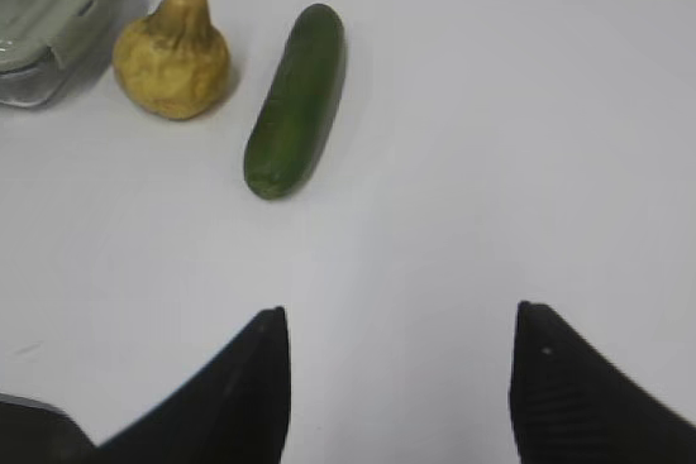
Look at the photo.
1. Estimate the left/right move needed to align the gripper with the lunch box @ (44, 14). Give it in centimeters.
21.6 centimeters to the left
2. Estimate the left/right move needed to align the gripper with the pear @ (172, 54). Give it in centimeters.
13.6 centimeters to the left
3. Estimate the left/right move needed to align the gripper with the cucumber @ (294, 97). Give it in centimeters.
6.4 centimeters to the left
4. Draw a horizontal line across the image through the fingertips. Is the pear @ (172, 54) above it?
Yes
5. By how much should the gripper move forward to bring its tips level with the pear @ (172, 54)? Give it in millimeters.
Roughly 297 millimeters
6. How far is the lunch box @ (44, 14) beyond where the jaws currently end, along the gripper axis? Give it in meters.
Roughly 0.313 meters
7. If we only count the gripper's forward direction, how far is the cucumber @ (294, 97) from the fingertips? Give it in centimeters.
Roughly 29.9 centimeters
